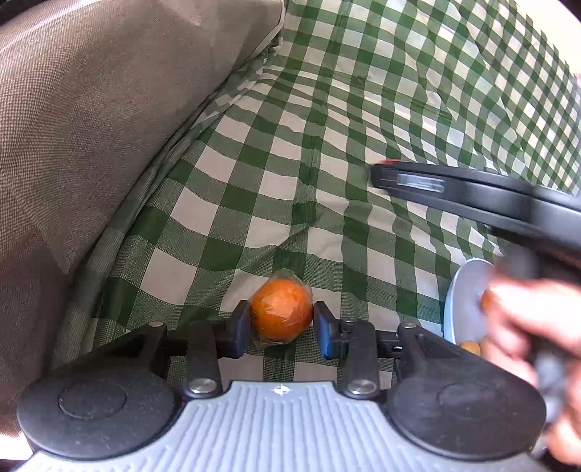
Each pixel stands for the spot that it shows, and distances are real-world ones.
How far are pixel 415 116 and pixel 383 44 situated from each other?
0.493 feet

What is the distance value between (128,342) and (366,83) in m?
0.524

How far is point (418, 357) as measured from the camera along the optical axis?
69mm

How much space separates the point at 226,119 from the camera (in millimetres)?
269

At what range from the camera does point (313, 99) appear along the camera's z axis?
1.208 feet

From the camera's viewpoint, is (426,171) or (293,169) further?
(293,169)

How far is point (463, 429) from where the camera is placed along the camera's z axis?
3.8 centimetres

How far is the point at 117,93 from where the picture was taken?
11.5cm

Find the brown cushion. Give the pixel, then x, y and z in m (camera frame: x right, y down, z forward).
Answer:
(91, 127), at (-0.102, -0.061, 0.106)

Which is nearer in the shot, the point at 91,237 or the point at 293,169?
the point at 91,237

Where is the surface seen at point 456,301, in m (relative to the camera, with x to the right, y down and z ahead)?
(0.186, 0.064, 0.242)

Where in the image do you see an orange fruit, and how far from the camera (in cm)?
[281,309], 13.8 cm

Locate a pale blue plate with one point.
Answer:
[468,291]

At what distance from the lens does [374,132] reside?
1.225 ft

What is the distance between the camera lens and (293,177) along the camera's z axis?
262mm

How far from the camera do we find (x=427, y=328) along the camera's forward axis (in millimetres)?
221

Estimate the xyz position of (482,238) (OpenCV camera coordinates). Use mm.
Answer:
(310, -6, 338)

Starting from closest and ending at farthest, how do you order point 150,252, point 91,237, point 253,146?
point 91,237
point 150,252
point 253,146

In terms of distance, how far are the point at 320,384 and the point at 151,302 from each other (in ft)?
0.422

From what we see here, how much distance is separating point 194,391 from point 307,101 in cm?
38.5
